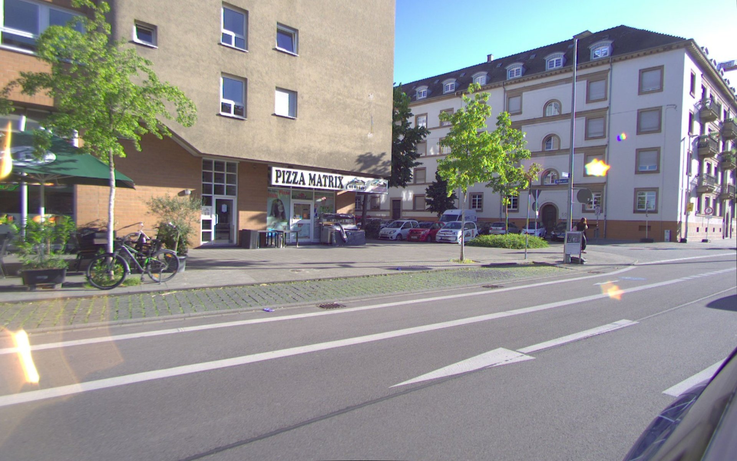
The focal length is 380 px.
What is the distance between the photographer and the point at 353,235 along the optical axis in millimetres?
19984

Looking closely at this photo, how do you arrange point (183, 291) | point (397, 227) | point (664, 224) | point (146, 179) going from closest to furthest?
point (183, 291) < point (146, 179) < point (397, 227) < point (664, 224)

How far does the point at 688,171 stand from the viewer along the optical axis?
3043 centimetres

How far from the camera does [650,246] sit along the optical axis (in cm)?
2438

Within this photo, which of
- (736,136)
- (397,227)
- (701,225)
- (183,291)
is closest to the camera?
(183,291)

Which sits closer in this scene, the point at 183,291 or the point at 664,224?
the point at 183,291

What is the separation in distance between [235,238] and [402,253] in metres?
7.64

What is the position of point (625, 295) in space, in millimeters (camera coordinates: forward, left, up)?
(8555, -5875, -1490)

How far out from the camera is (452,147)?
14920 mm

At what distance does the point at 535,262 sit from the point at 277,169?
11433mm

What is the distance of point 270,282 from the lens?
31.0 feet

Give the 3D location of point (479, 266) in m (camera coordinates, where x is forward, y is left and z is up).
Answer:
(13.48, -4.10, -1.37)

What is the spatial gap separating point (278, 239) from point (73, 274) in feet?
29.3

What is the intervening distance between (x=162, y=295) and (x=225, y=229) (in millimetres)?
11709

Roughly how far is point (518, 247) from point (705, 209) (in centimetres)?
2775

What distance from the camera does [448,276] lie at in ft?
36.8

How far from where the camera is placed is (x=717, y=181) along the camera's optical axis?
34.2m

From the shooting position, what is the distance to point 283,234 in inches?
688

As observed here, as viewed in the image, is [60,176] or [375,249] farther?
[375,249]

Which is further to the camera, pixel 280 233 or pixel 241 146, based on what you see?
pixel 280 233

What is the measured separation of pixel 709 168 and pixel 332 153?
37.2 meters

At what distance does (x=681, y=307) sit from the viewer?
23.9 ft

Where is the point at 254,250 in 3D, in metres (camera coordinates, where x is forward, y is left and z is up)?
(15.49, 4.45, -0.96)
